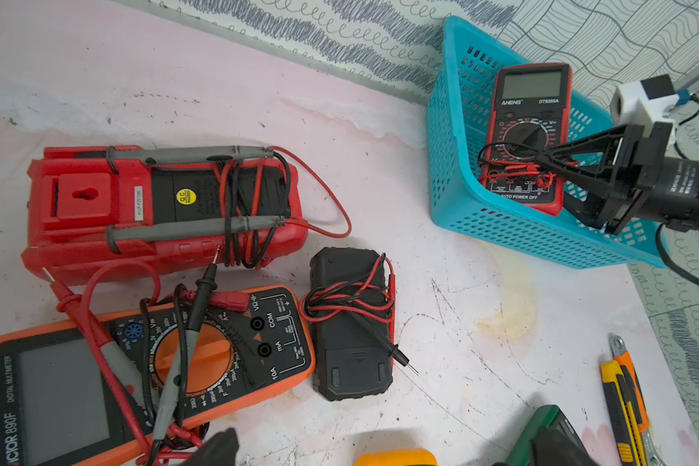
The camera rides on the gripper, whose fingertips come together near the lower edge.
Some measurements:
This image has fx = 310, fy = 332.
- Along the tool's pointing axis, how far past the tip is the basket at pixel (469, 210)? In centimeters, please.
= 27.5
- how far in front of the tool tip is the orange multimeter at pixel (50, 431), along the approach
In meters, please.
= 0.047
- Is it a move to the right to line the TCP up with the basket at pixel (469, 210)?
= Yes.
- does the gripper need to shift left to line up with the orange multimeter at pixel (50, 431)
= Yes.
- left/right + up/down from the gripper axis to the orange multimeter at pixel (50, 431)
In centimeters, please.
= 17.5 to the left, 5.5 down
